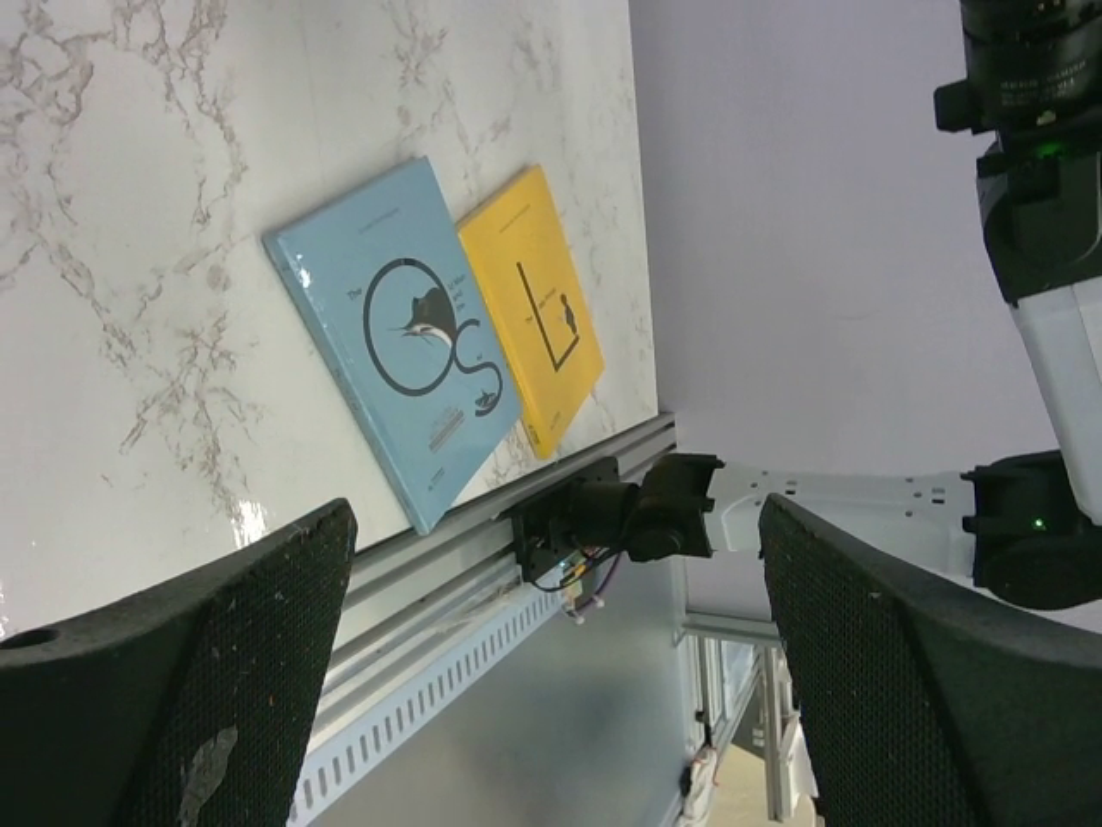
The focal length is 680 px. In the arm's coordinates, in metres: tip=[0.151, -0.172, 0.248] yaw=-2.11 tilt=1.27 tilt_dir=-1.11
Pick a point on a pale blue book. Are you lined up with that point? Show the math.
Pale blue book: pixel (372, 267)
Going straight down, the gripper lands at: (36, 481)
Offset right in the image ≈ 0.169 m
Offset up in the image ≈ 0.127 m
Image right, in the arm's axes = (cos(yaw), sin(yaw)) = (cos(-2.11), sin(-2.11)) = (-0.513, -0.858)
Image up, in the arm's axes = (-sin(yaw), cos(yaw)) = (0.858, -0.513)
Move = offset right × image right + offset up × image up = 0.169 × (-0.513, -0.858) + 0.127 × (0.858, -0.513) = (0.022, -0.210) m
Target = tip + move = (0.151, -0.172) + (0.022, -0.210) = (0.173, -0.382) m
Length of the move = √(0.022² + (-0.210)²) = 0.211 m
Lined up (within 0.02 m)? 0.211 ≥ 0.02, so no
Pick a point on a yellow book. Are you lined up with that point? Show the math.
Yellow book: pixel (513, 240)
Going straight down, the gripper lands at: (36, 481)
Offset right in the image ≈ 0.323 m
Offset up in the image ≈ 0.186 m
Image right, in the arm's axes = (cos(yaw), sin(yaw)) = (cos(-2.11), sin(-2.11)) = (-0.513, -0.858)
Image up, in the arm's axes = (-sin(yaw), cos(yaw)) = (0.858, -0.513)
Move = offset right × image right + offset up × image up = 0.323 × (-0.513, -0.858) + 0.186 × (0.858, -0.513) = (-0.006, -0.373) m
Target = tip + move = (0.151, -0.172) + (-0.006, -0.373) = (0.145, -0.545) m
Length of the move = √((-0.006)² + (-0.373)²) = 0.373 m
Lined up (within 0.02 m)? 0.373 ≥ 0.02, so no
